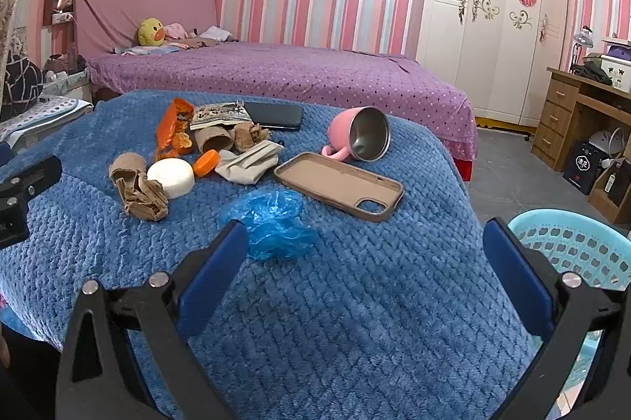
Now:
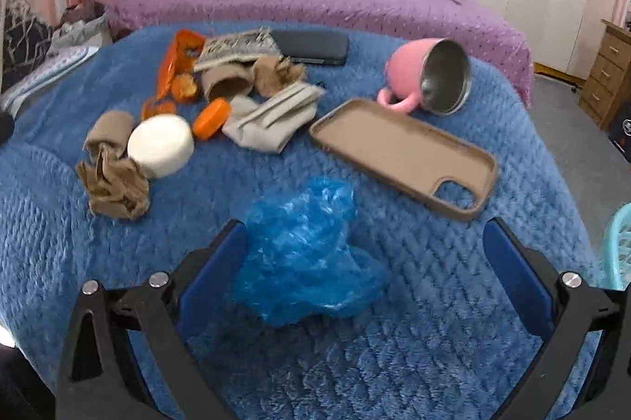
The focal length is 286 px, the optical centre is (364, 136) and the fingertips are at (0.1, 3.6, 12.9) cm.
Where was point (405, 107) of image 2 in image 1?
[339, 156]
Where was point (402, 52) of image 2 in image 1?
[338, 119]
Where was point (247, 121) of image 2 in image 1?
[232, 164]
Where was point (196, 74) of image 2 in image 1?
[190, 132]
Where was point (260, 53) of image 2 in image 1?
[238, 120]
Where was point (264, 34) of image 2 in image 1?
[239, 106]
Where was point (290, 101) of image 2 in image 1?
[260, 152]
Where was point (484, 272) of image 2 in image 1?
[386, 247]
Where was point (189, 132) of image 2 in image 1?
[191, 170]
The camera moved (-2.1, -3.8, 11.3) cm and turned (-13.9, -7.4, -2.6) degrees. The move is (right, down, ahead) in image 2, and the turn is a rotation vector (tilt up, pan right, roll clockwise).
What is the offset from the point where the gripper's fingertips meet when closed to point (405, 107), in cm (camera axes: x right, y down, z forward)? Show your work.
In image 1: (339, 156)
Lens distortion: small
Corrected for the turn = (339, 156) rotated by (13.9, 7.4, 2.6) degrees = (377, 86)
Shift in x = 377 - 405 = -28 px
Pixels from centre = 377 - 364 = 13 px
Depth = (focal length × move right - pixels from centre × move ahead) / shift = (286 × (-2.1) - 13 × 11.3) / (-28) = (-600.6 - 146.9) / (-28) = -747.5 / (-28) = 26.7 cm
Right of the camera = (x - centre x) × depth / focal length = (405 - 364) × 26.7 / 286 = 3.8 cm
Down from the camera = (y - centre y) × depth / focal length = (107 - 136) × 26.7 / 286 = -2.7 cm
From the fingertips = (right, down, depth) - fingertips = (3.8, -2.7, 26.7) - (0.1, 3.6, 12.9) = (3.7, -6.3, 13.8) cm
Between the fingers? no
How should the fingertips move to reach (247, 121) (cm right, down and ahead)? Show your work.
In image 1: (232, 164)
Lens distortion: too large to triangulate
Estimated depth ≈ 21.2 cm
Right of the camera ≈ -9.2 cm
Down from the camera ≈ -1.2 cm
From the fingertips = (right, down, depth) - fingertips = (-9.2, -1.2, 21.2) - (0.1, 3.6, 12.9) = (-9.3, -4.8, 8.3) cm
Between the fingers? no
